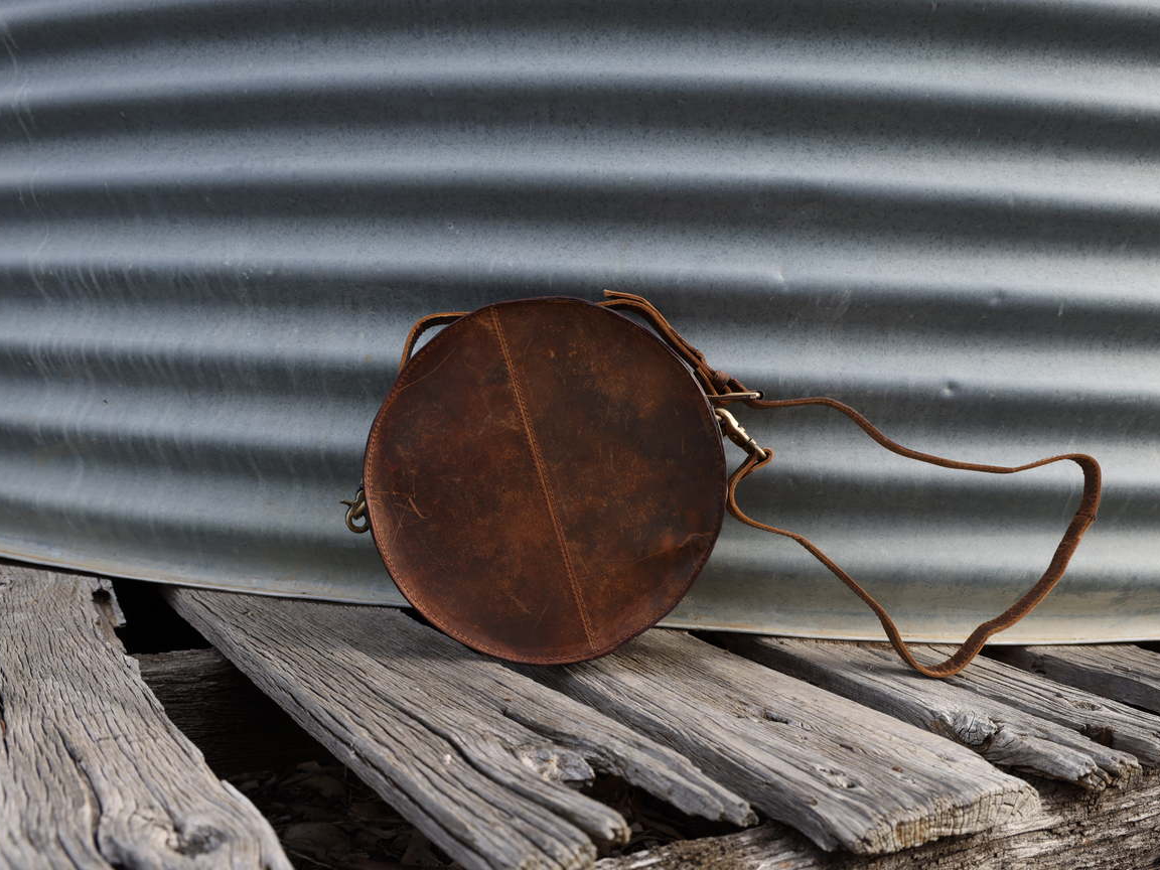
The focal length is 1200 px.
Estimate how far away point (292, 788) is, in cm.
89.8
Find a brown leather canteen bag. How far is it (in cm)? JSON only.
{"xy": [583, 477], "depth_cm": 78.7}
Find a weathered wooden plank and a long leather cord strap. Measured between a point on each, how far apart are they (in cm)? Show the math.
Weathered wooden plank: at (451, 733), depth ≈ 64.4 cm
Long leather cord strap: at (760, 459), depth ≈ 80.4 cm
Difference in the image plane ≈ 24.4 cm
Depth difference = 80.4 - 64.4 = 16.0 cm
Straight-line distance = sqrt(difference in the image plane^2 + depth difference^2) = sqrt(24.4^2 + 16.0^2) = 29.2 cm
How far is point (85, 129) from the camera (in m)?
0.94
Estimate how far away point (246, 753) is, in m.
0.88
